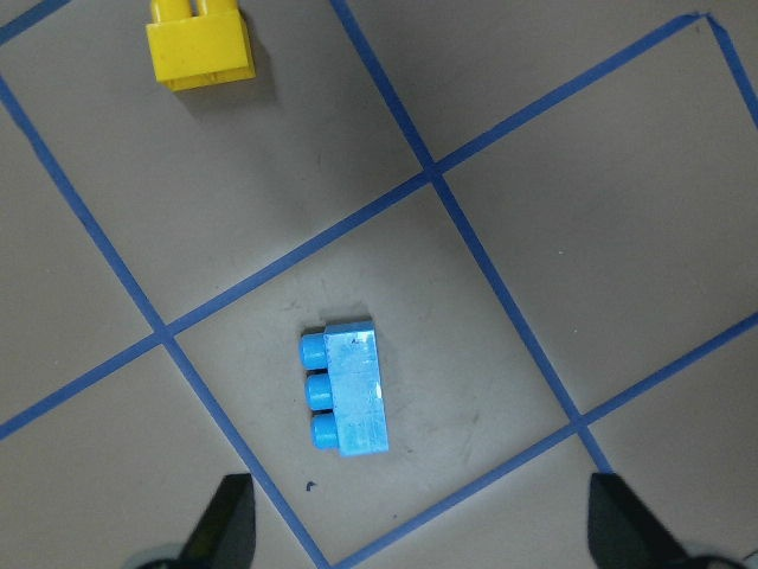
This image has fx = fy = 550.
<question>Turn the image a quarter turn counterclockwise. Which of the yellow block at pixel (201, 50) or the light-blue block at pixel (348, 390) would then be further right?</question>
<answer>The light-blue block</answer>
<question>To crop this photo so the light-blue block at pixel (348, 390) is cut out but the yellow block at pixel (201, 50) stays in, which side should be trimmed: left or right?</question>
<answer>Right</answer>
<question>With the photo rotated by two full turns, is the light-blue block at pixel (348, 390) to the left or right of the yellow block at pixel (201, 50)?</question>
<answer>Right</answer>
